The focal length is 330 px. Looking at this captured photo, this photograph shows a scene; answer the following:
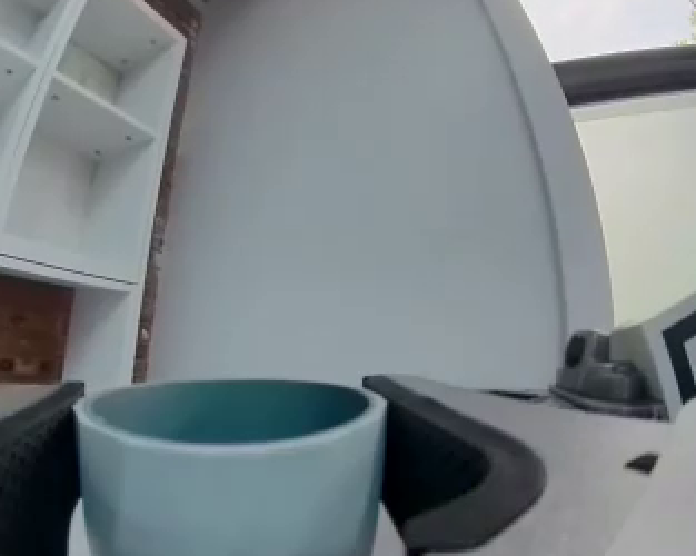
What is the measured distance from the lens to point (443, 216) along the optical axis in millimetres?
737

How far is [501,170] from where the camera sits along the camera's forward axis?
2.334ft

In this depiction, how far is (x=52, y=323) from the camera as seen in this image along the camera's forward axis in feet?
1.981

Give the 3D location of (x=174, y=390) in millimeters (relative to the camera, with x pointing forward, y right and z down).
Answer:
(94, -51, 37)

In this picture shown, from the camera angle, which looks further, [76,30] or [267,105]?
[267,105]

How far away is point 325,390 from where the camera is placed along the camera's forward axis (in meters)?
0.103

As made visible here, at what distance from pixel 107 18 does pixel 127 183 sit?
0.421 m

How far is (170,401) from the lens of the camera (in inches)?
3.68

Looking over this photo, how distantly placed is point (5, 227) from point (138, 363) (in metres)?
0.572

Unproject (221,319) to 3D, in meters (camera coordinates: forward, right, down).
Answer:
(0.862, -0.332, 0.118)

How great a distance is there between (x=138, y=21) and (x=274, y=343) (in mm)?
856

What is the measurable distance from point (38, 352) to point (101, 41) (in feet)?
2.669

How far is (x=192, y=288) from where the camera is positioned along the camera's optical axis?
907 millimetres

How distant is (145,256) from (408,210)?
1.856 ft

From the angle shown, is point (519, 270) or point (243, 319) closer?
point (519, 270)

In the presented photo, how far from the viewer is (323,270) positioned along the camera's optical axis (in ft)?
2.623

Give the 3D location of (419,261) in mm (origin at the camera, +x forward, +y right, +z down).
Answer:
(740, 150, -34)

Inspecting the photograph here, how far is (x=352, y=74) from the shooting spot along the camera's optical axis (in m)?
0.849

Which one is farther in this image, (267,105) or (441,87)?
(267,105)

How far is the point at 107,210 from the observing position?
1.951 feet

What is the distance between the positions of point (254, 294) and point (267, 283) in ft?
0.155
